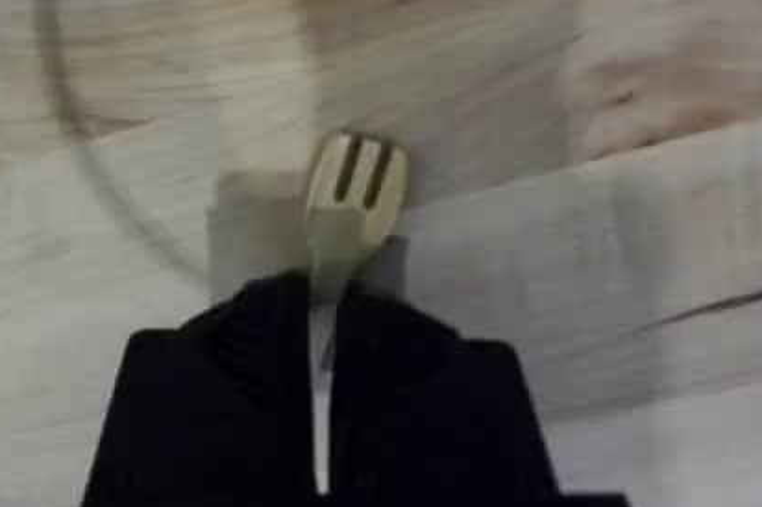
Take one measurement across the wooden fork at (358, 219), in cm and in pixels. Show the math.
Real span ~ 2.7 cm
Opposite edges: (304, 210), (393, 226)
Span in the image = sqrt((393 - 304)**2 + (226 - 210)**2) = 90 px
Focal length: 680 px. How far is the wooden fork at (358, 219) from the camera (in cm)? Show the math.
Distance from the camera = focal length * real span / span in the image = 680 * 2.7 / 90 = 20.4 cm
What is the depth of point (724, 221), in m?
0.20
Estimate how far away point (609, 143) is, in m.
0.19
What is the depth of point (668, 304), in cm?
20.9
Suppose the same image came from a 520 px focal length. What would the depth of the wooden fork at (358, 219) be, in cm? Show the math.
Distance from the camera = focal length * real span / span in the image = 520 * 2.7 / 90 = 15.6 cm
